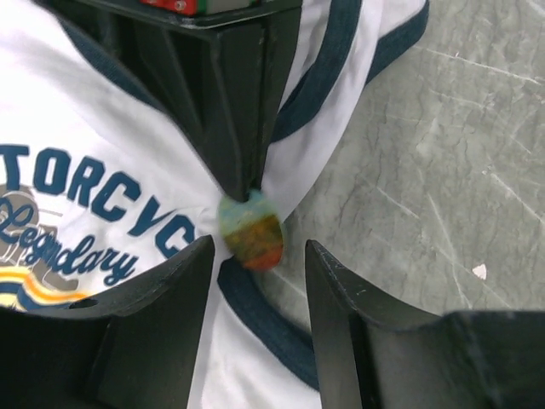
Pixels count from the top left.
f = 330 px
Q1. How distant is the brooch @ (253, 231) from point (306, 146) (inches)? Use a full sentence.
A1. Measured in 3D, the distance from point (306, 146) to the brooch @ (253, 231) is 2.3 inches.

Q2. I need the actual distance from point (479, 253) to point (55, 174), not the on-screen one. Give it in inches. Tell me briefly.
A2. Straight-line distance, point (479, 253) to point (55, 174): 9.8 inches.

Q3. How far does the brooch @ (253, 231) lie from the point of view of this shot (inches)? Use a full sentence.
A3. The brooch @ (253, 231) sits 6.3 inches from the camera.

Q4. Distance from camera to point (88, 169): does it exceed 18 inches?
A4. No.

Q5. Point (170, 392) is less than 2 inches from camera, true?
A5. No.

Q6. I need to know: is point (225, 149) nearer the camera than point (61, 83) is?
A6. Yes.

Q7. Looking at this photo, what's the depth of point (479, 253) (inches)? Use a full sentence.
A7. From the viewpoint of this photo, point (479, 253) is 7.7 inches away.

